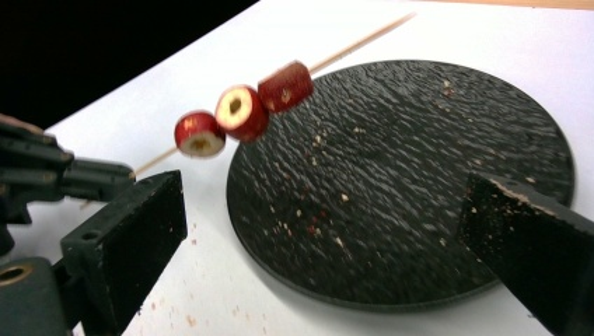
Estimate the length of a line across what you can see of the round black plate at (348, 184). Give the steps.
Physical span ≈ 19.8 cm
Edge pixels: (227, 184), (572, 184)
Apparent span = 572 - 227 = 345 px
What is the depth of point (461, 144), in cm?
19.8
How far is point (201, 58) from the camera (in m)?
0.449
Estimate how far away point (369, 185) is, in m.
0.200
